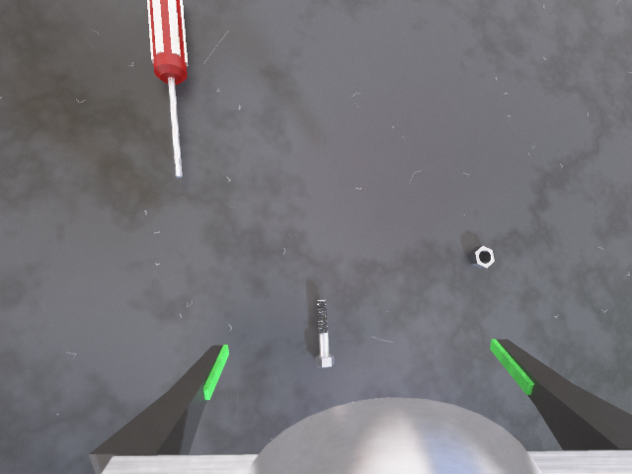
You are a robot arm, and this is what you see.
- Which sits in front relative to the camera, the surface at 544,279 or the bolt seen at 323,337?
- The bolt seen at 323,337
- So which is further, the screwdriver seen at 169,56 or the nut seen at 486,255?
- The nut
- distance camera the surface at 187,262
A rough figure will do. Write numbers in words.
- Eighteen centimetres
